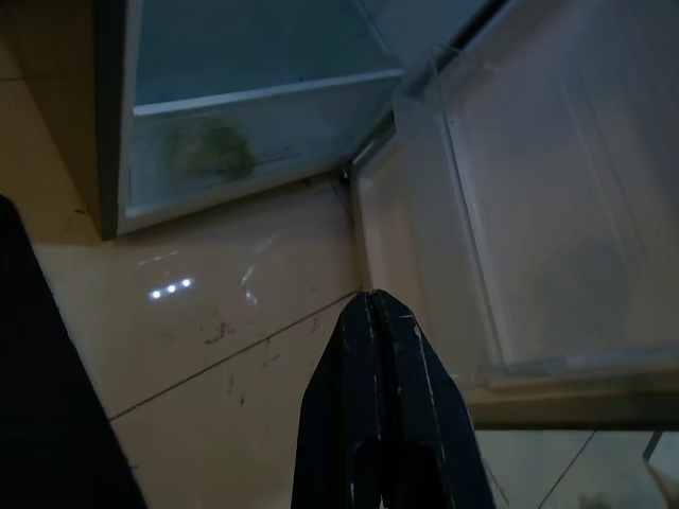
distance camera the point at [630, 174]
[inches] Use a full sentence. The point at [630, 174] lies at roughly 18 inches from the camera.
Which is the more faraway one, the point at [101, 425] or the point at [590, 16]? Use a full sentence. Of the point at [101, 425] and the point at [590, 16], the more distant from the viewpoint is the point at [101, 425].
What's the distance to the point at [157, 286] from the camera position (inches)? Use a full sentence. The camera is separated from the point at [157, 286] by 28 inches.
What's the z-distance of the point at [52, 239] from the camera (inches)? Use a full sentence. The camera sees the point at [52, 239] at a depth of 26 inches.
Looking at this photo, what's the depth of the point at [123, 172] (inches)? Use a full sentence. The distance from the camera to the point at [123, 172] comes out to 20 inches.
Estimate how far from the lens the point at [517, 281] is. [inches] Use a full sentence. From where the picture was taken, the point at [517, 281] is about 23 inches away.
